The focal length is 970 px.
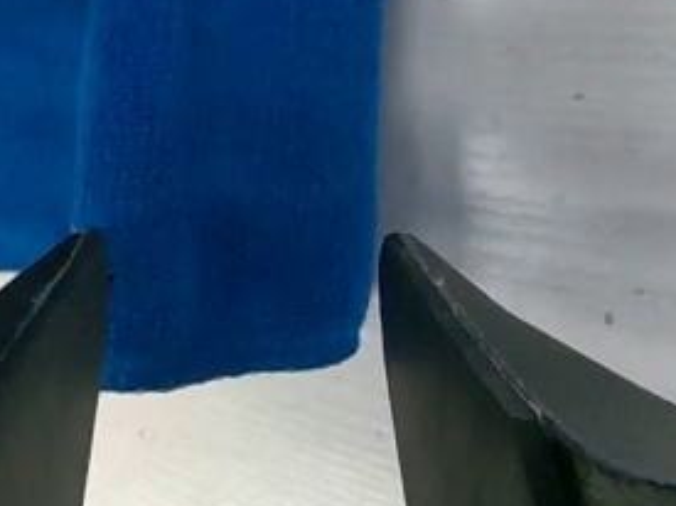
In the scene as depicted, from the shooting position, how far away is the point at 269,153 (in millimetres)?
171

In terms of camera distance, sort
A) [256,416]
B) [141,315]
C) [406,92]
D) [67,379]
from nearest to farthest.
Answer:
[67,379]
[141,315]
[406,92]
[256,416]

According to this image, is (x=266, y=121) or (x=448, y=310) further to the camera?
(x=266, y=121)

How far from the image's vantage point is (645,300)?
0.603 feet

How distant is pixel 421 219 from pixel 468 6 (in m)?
0.045

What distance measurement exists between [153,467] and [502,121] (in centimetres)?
13.9

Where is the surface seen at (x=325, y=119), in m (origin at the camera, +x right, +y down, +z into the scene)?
(-0.002, -0.024, 0.172)

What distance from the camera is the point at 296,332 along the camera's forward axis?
180mm

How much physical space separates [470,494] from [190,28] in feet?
0.326

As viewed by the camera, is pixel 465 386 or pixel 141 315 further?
pixel 141 315

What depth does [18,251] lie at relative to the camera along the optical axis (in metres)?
0.244

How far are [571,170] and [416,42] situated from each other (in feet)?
0.124

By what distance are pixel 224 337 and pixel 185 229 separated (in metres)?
0.021

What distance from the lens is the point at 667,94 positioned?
16.9 cm

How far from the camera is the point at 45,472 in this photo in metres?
0.106

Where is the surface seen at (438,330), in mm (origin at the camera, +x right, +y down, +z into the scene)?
(11, 8, 107)

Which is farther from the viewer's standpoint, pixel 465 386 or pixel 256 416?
pixel 256 416

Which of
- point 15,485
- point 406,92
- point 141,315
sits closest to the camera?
point 15,485

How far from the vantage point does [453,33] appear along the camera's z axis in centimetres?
18.3

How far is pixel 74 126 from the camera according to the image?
219 mm

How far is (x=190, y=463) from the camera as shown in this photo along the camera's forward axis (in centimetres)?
25.5

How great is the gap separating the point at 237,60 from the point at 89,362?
0.203 feet

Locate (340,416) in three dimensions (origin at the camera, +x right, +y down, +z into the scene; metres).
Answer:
(0.000, 0.037, 0.226)
